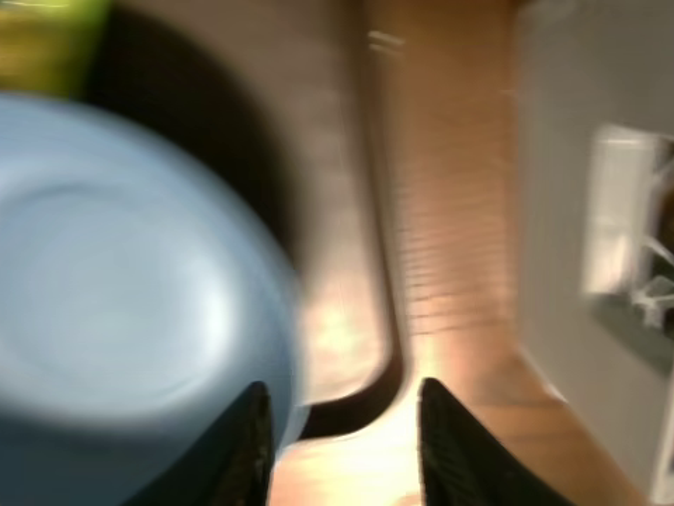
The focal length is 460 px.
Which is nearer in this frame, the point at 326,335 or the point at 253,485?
the point at 253,485

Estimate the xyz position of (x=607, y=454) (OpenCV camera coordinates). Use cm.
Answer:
(16.1, 12.0, 26.9)

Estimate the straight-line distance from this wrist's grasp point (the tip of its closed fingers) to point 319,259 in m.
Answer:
0.13

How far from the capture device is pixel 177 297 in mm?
227

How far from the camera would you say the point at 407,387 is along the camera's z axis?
0.25 metres

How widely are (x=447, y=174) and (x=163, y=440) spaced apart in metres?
0.21

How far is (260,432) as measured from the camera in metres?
0.08

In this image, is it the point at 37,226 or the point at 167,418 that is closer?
the point at 37,226

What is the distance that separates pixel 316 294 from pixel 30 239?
0.14 m

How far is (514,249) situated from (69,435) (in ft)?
0.83

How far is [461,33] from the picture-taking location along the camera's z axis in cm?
18.1

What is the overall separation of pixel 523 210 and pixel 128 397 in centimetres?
22.7

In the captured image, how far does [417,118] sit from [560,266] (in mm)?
100

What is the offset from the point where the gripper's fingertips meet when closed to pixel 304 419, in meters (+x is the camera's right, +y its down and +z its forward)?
(-0.018, 0.059, 0.162)

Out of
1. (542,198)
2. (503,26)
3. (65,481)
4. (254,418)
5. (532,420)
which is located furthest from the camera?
(532,420)

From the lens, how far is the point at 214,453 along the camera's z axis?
0.208 ft

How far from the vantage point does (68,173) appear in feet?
0.65

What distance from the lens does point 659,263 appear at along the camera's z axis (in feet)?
0.68

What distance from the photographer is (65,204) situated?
0.680ft

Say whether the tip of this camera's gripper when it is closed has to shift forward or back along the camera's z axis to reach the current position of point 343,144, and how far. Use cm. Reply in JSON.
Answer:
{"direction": "forward", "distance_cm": 10.3}

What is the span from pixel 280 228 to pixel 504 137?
0.353 feet

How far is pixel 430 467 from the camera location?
8.4 centimetres

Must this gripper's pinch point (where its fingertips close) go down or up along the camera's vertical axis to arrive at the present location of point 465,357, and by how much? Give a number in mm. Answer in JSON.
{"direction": "down", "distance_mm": 21}

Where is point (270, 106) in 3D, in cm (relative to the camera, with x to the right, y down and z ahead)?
(-2.8, -6.2, 19.2)

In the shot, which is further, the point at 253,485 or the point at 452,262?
the point at 452,262

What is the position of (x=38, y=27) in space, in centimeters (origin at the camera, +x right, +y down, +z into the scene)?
(-11.9, -9.0, 17.8)

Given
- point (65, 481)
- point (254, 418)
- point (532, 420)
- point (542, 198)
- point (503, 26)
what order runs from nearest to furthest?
point (254, 418), point (503, 26), point (542, 198), point (65, 481), point (532, 420)
